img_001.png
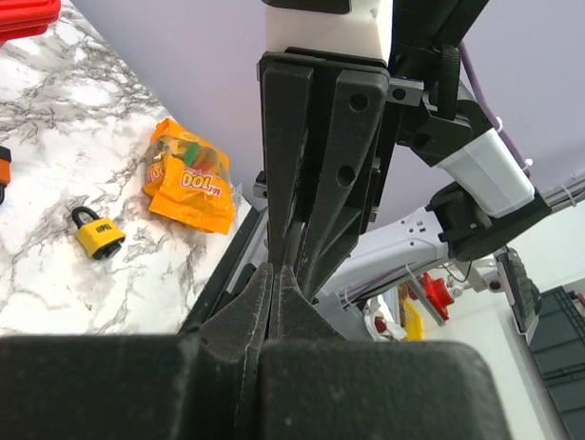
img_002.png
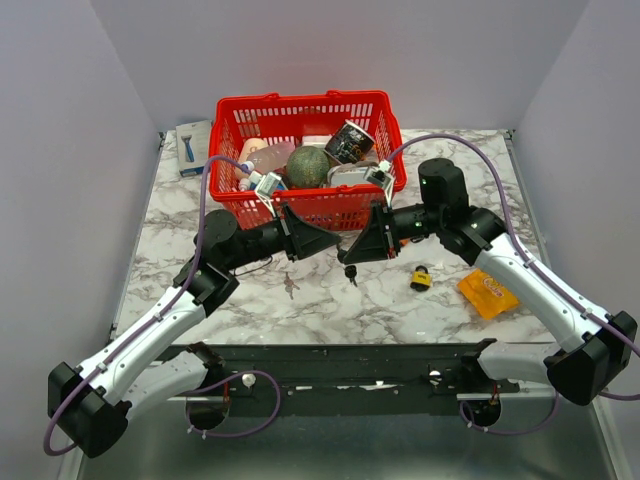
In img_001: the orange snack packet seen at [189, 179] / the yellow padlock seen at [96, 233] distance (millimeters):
176
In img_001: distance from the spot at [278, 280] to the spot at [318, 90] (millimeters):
95
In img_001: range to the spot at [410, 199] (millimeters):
795
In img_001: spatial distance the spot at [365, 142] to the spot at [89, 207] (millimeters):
435
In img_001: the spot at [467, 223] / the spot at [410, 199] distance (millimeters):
330
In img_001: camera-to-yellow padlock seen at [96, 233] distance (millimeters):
439
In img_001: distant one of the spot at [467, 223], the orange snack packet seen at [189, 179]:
orange snack packet seen at [189, 179]
